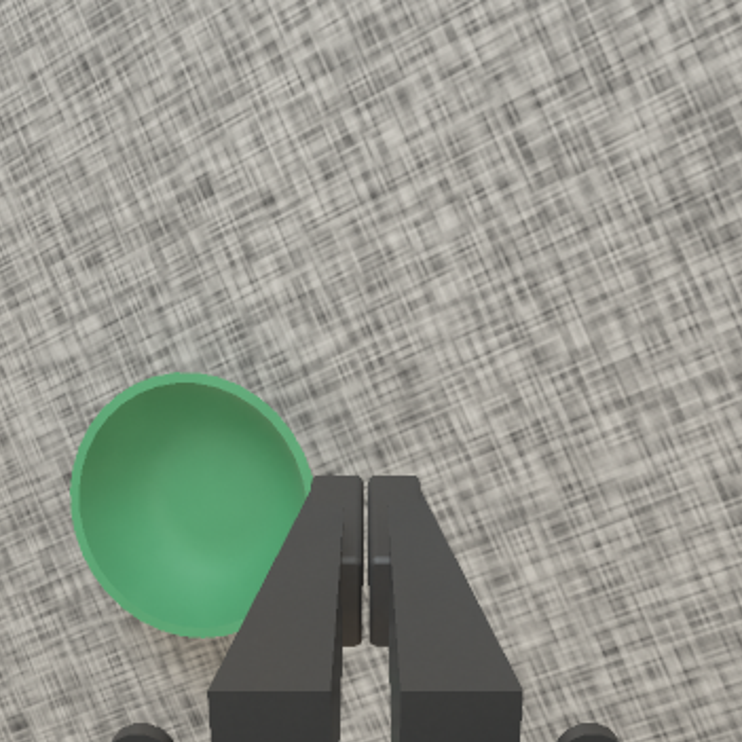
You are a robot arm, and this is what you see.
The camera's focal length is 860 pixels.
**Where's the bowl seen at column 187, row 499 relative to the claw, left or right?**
left

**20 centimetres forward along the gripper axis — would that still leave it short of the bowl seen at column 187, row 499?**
no

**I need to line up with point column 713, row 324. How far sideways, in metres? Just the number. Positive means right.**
0.09

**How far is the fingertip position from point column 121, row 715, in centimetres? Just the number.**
20

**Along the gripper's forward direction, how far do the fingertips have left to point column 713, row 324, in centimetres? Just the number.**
11

